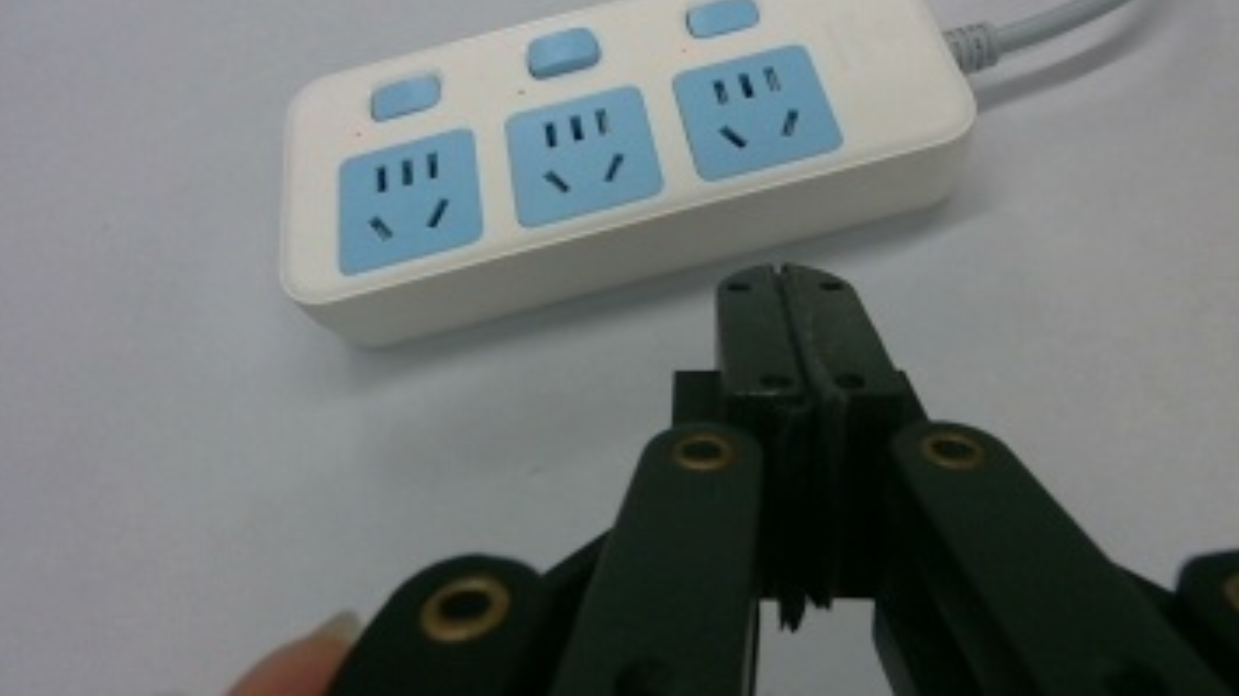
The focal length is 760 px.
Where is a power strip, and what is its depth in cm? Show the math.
Position in the image: (579, 152)
Edges: (285, 228), (949, 57)
Size in pixels = √((949 − 285)² + (228 − 57)²) = 686 px
Real size ≈ 16.3 cm
Distance from the camera = focal length × real size / size in pixels = 760 × 16.3 / 686 = 18.1 cm
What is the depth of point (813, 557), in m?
0.081
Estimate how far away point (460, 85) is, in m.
0.195
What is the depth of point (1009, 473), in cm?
6.8
